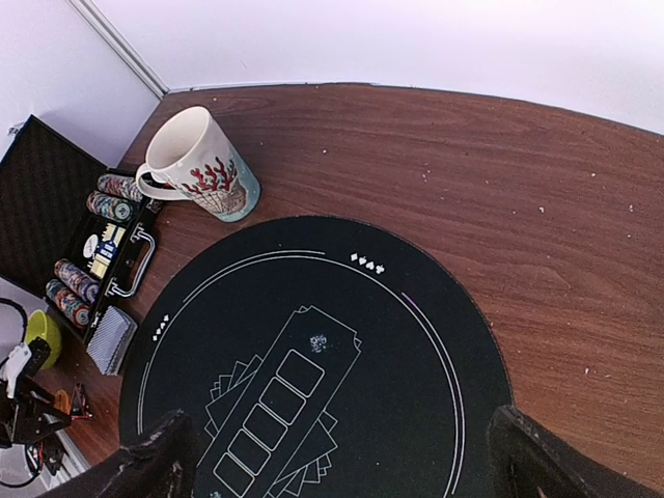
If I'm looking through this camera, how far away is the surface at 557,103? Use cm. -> The depth is 37.1 centimeters.
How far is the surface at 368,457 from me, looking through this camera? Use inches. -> 11.3 inches.
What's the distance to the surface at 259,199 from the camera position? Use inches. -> It's roughly 18.1 inches from the lens.
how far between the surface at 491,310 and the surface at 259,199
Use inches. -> That's roughly 12.4 inches.
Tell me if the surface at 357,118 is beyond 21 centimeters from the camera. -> Yes.
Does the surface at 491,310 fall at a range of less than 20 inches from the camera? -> Yes.
